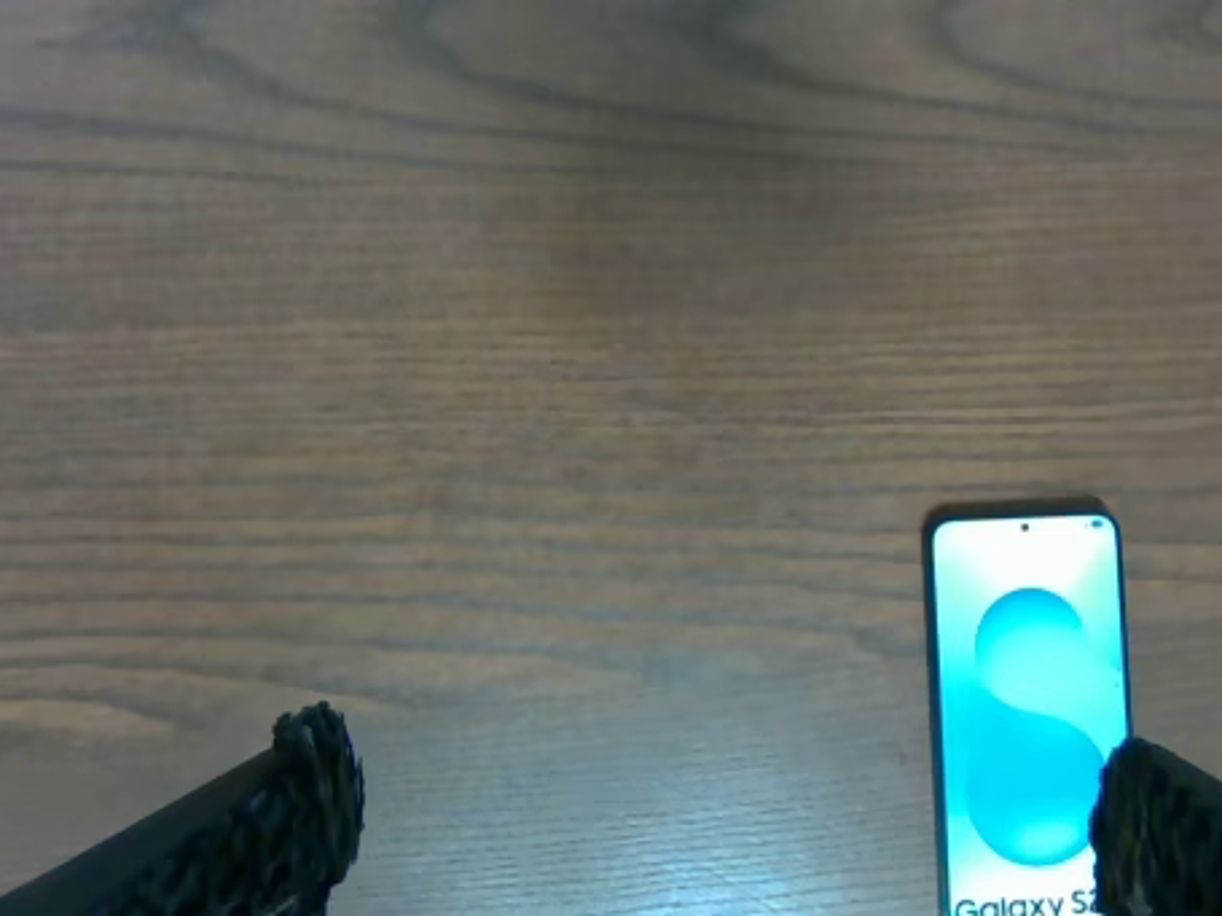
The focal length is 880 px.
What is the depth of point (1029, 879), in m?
0.319
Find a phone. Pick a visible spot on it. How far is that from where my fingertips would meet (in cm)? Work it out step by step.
Where the fingertips would meet: at (719, 793), depth ≈ 9.5 cm
Phone: at (1024, 560), depth ≈ 32.5 cm
Forward = object depth − fingertip depth = 32.5 − 9.5 = 23.0 cm
Right of the fingertips ≈ 11.1 cm
Down from the fingertips ≈ -0.6 cm
Distance = √(forward² + right² + down²) = √(23.0² + 11.1² + (-0.6)²) = 25.5 cm
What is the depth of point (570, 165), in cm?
32.6
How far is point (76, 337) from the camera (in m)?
0.303
